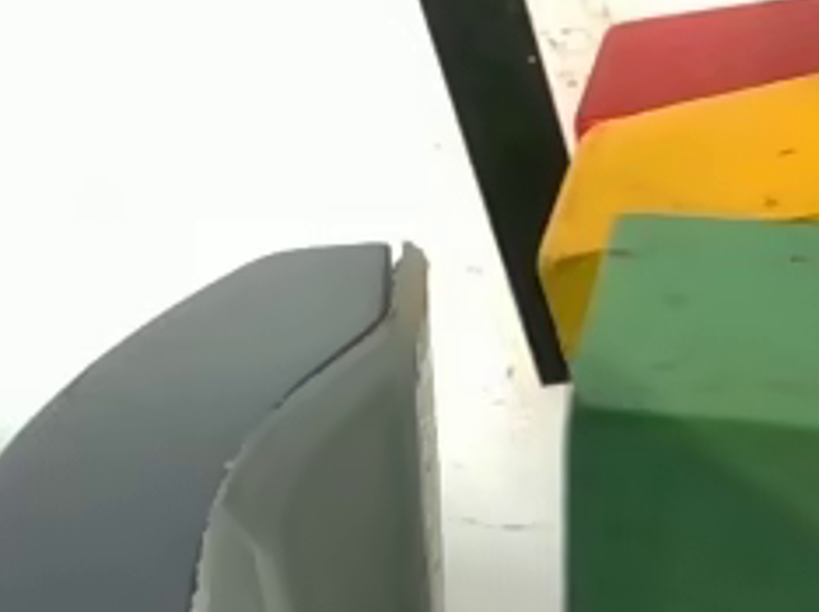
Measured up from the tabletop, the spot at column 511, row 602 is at 0 mm.
